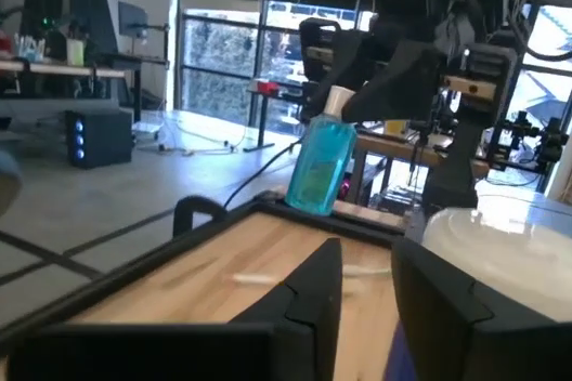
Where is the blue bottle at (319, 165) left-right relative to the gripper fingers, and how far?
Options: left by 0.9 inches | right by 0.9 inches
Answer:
left by 0.9 inches
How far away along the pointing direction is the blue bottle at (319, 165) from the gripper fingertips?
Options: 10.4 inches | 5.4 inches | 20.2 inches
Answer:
5.4 inches
